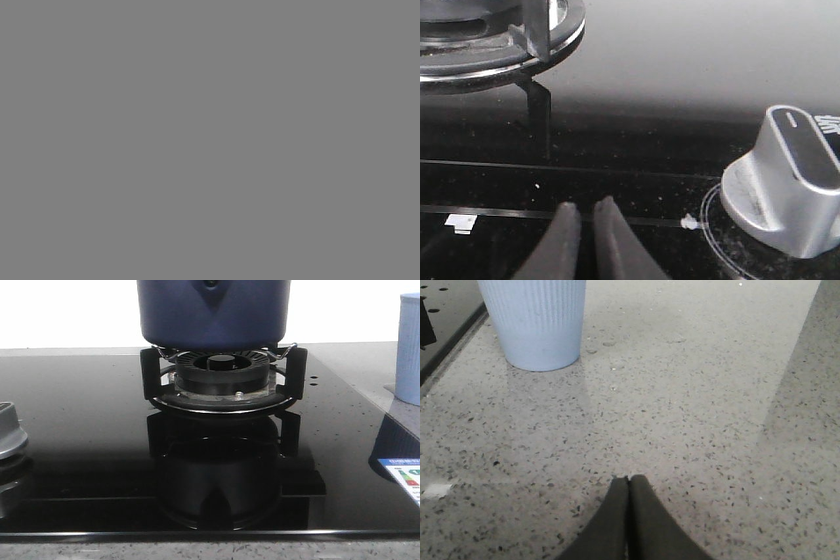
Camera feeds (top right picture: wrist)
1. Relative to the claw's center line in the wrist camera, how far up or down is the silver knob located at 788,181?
up by 3 millimetres
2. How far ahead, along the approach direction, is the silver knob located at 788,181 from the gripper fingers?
about 22 millimetres
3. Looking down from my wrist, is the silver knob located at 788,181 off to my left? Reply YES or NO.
NO
